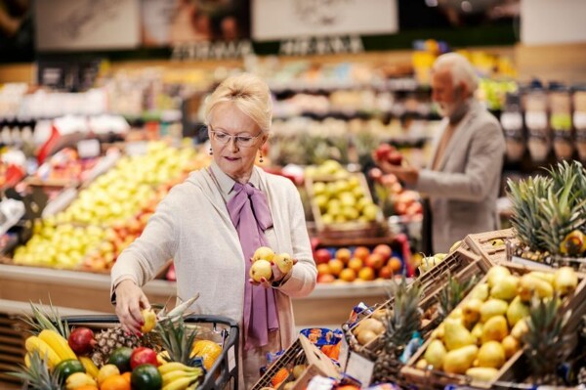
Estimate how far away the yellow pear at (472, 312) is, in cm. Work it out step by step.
Endpoints: (470, 299), (470, 326)
Physical size ≈ 6.9 cm
Size in the image = 326 - 299 = 27 px
Focal length ≈ 720 px
Depth = focal length × physical size / size in the image = 720 × 6.9 / 27 = 184.0 cm
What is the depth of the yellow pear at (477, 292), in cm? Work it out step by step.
Endpoints: (469, 294), (489, 294)
Physical size ≈ 5.4 cm
Size in the image = 489 - 469 = 20 px
Depth = focal length × physical size / size in the image = 720 × 5.4 / 20 = 194.4 cm
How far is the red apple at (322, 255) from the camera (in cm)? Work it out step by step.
Endpoints: (313, 256), (331, 256)
Physical size ≈ 10.7 cm
Size in the image = 331 - 313 = 18 px
Depth = focal length × physical size / size in the image = 720 × 10.7 / 18 = 428.0 cm
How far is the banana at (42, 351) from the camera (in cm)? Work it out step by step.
Endpoints: (25, 359), (61, 359)
Physical size ≈ 10.7 cm
Size in the image = 61 - 25 = 36 px
Depth = focal length × physical size / size in the image = 720 × 10.7 / 36 = 214.0 cm
